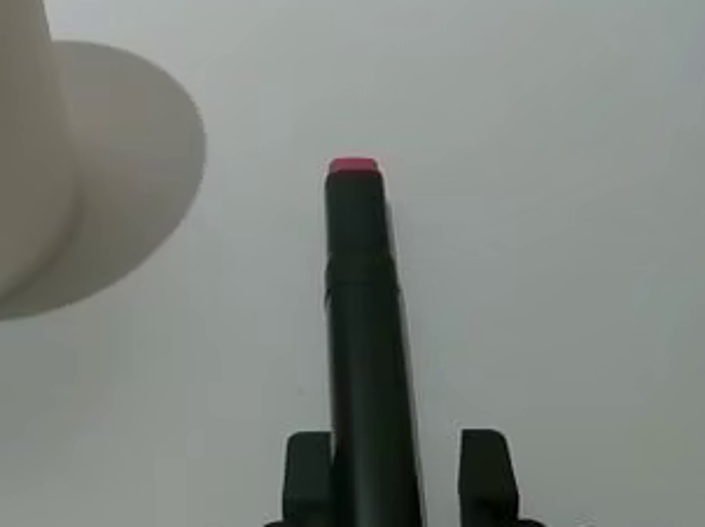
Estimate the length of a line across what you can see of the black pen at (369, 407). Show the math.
Physical span ≈ 1.5 cm
Edge pixels: (333, 410), (412, 404)
Span in the image = sqrt((412 - 333)^2 + (410 - 404)^2) = 79 px
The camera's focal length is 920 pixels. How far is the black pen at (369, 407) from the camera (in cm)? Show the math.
Depth = focal length * physical span / span in the image = 920 * 1.5 / 79 = 17.5 cm
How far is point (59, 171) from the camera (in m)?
0.203
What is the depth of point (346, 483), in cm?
16.7
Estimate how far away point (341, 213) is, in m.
0.203
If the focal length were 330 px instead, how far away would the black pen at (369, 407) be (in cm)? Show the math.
Depth = focal length * physical span / span in the image = 330 * 1.5 / 79 = 6.3 cm
